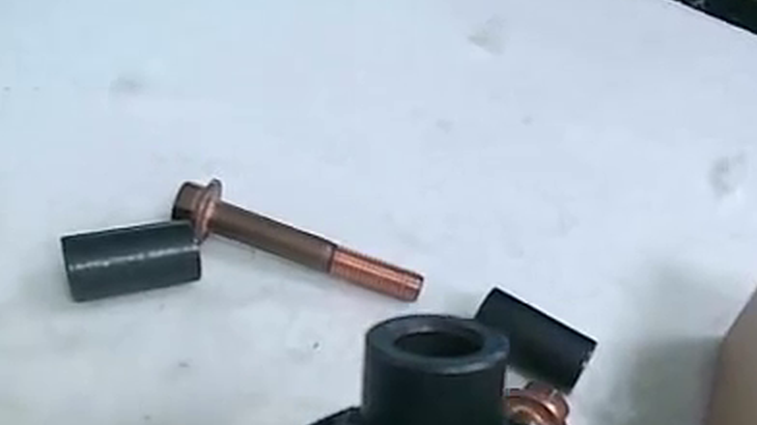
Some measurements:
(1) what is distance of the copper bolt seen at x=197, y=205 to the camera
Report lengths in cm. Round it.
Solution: approximately 25 cm
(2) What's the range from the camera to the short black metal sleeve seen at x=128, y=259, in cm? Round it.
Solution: approximately 23 cm
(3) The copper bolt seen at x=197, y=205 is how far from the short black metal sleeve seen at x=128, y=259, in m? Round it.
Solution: approximately 0.03 m
